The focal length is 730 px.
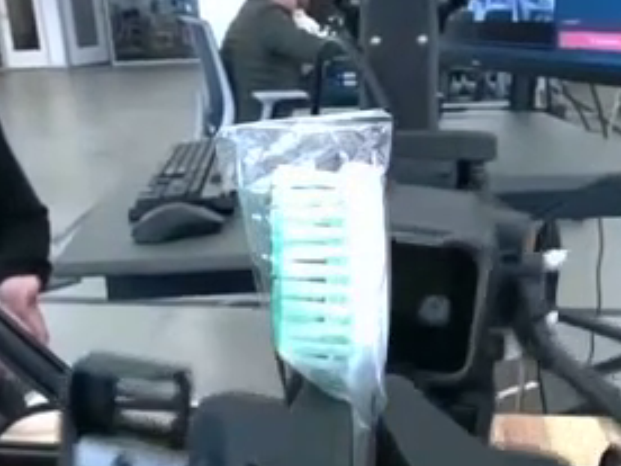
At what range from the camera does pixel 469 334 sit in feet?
0.647

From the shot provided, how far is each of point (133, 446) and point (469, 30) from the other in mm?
935

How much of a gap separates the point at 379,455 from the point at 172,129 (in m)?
4.256

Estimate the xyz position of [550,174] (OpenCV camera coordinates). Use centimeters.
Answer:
(31.0, -7.5, 96.7)

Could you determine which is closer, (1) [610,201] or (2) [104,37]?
(1) [610,201]

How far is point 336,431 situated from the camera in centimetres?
8.3

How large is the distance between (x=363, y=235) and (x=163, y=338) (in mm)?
2602

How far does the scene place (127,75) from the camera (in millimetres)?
5253

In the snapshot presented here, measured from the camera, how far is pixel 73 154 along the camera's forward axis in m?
3.795

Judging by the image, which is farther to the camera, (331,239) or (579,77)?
(579,77)

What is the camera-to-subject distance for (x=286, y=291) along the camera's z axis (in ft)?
0.350

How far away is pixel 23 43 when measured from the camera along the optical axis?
5055 millimetres

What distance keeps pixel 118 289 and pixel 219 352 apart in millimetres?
1634

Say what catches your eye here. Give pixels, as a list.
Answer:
- clear wrapper [322, 246]

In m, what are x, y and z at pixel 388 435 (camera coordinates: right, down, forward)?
(0.009, 0.024, 0.084)

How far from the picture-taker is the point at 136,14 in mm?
5013

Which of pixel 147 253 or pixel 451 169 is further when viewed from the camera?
pixel 147 253

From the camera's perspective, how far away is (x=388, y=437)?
84 mm
